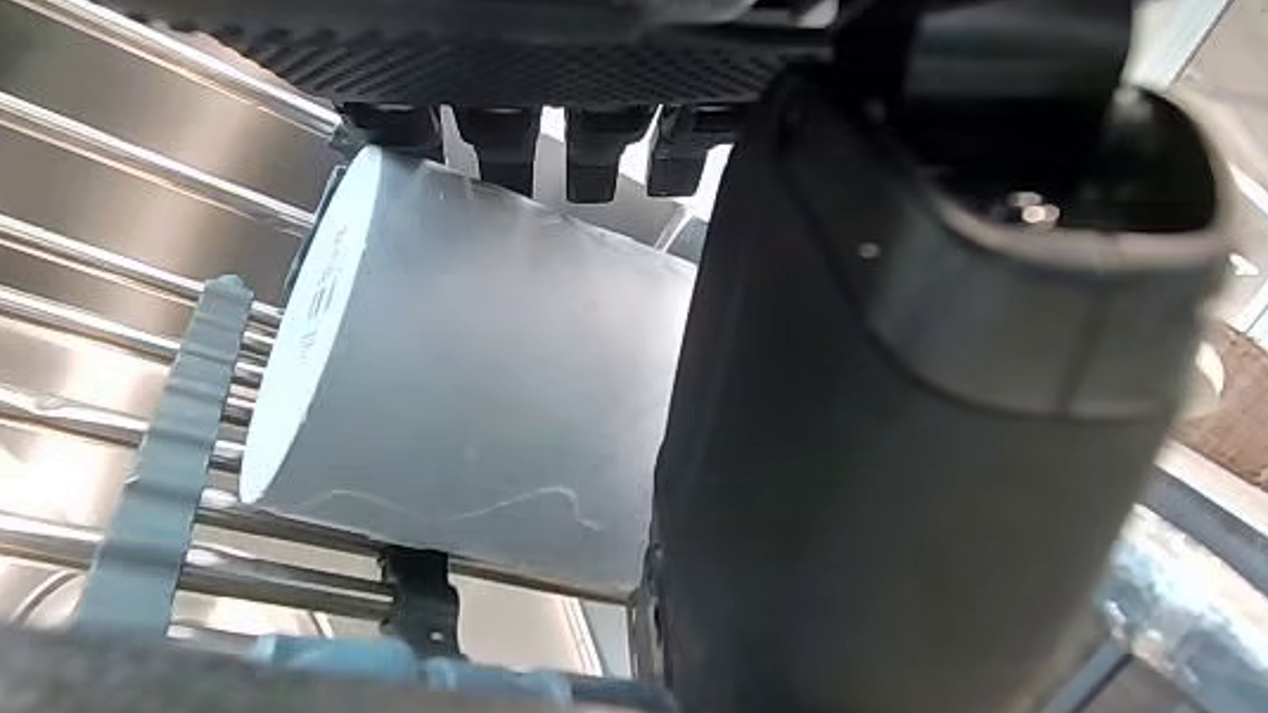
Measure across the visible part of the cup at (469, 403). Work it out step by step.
Actual size ≈ 5.6 cm
Endpoints: (432, 549), (521, 200)
Size in pixels = √((521 − 432)² + (549 − 200)²) = 360 px
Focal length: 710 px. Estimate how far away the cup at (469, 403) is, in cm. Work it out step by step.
Depth = focal length × actual size / size in pixels = 710 × 5.6 / 360 = 11.0 cm
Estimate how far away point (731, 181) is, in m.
0.064
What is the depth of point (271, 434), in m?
0.115
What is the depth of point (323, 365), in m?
0.100
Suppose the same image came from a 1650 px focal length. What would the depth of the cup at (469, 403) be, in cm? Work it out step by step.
Depth = focal length × actual size / size in pixels = 1650 × 5.6 / 360 = 25.7 cm
